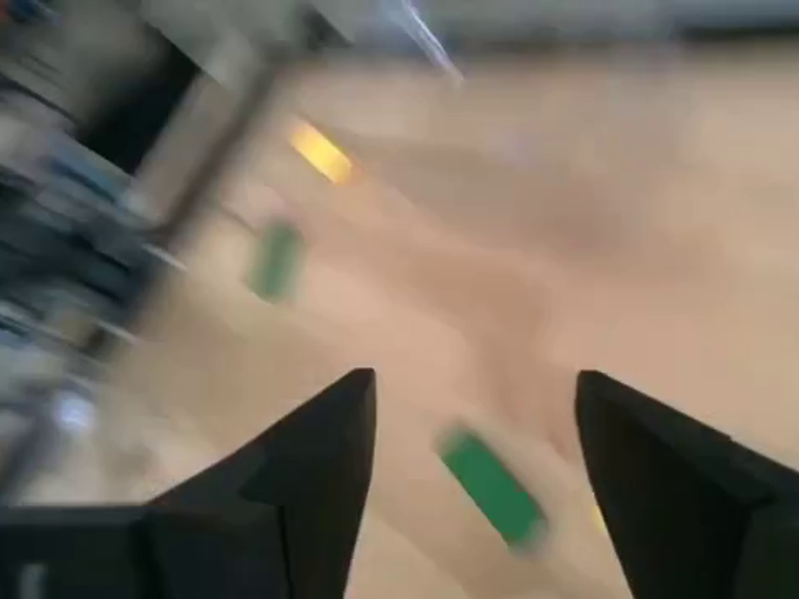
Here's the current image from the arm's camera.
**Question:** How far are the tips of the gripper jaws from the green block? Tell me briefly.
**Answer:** Close to 8.4 inches.

